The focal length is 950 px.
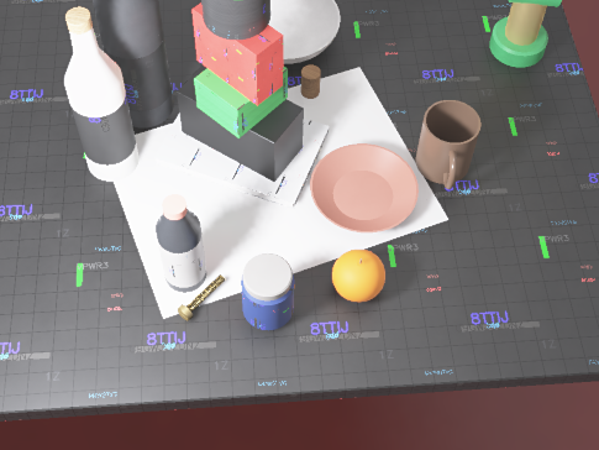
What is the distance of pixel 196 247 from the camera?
1.214 meters

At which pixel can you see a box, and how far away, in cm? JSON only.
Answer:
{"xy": [242, 59], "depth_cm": 119.7}

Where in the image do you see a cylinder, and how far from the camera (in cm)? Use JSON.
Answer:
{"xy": [310, 82], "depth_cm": 144.4}

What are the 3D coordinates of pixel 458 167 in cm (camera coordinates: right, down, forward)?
(23.0, -8.3, 136.6)

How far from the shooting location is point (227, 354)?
1.245 metres

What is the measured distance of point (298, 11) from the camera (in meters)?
1.567

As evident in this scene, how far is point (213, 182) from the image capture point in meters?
1.389

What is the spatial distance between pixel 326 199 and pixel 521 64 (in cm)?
41.2

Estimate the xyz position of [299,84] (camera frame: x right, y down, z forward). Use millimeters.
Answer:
(0, -222, 1494)

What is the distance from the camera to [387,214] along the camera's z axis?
1.359 m

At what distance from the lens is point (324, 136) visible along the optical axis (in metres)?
1.420

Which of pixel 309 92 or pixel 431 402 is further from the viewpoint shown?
pixel 431 402

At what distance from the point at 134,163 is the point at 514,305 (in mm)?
580

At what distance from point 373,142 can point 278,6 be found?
31.1 cm

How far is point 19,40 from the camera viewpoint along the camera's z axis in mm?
1533

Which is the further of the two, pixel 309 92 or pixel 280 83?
pixel 309 92

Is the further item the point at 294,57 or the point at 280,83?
the point at 294,57

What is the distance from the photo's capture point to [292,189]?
4.488 ft

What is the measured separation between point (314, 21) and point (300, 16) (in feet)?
0.088
